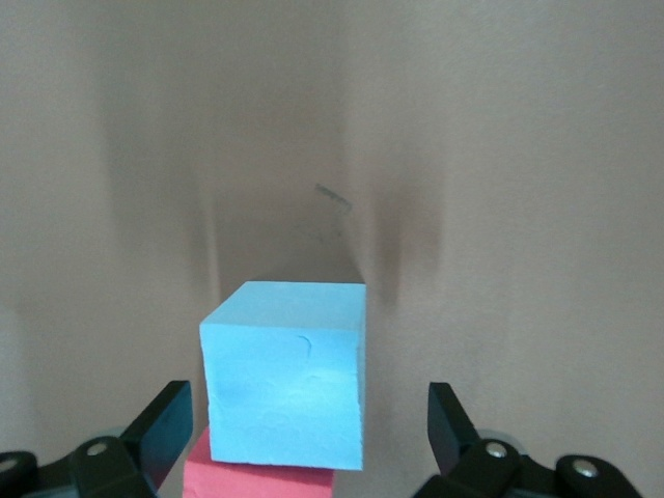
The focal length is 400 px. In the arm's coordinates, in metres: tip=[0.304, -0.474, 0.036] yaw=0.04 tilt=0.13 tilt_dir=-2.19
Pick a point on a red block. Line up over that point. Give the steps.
Red block: at (259, 482)
Going straight down, the gripper lands at: (310, 405)
Offset right in the picture ~ -0.017 m
Offset up in the picture ~ -0.018 m
Picture right, in the arm's axes = (cos(yaw), sin(yaw)) = (cos(0.04), sin(0.04)) = (0.999, 0.040)
Picture up, in the arm's axes = (-sin(yaw), cos(yaw)) = (-0.040, 0.999)
Move = offset right * picture right + offset up * picture up = -0.017 * (0.999, 0.040) + (-0.018) * (-0.040, 0.999) = (-0.016, -0.019) m
New position = tip + move = (0.304, -0.474) + (-0.016, -0.019) = (0.288, -0.493) m
Distance to move = sqrt((-0.016)**2 + (-0.019)**2) = 0.025 m
Lined up before the move (within 0.02 m)? 0.025 >= 0.02, so no
